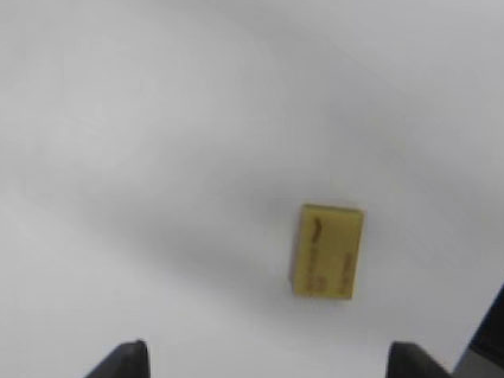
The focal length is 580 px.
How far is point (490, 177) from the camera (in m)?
0.208
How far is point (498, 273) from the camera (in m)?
0.215
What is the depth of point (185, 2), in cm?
19.3
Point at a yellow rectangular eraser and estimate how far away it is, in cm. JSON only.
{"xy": [329, 229], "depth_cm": 19.9}
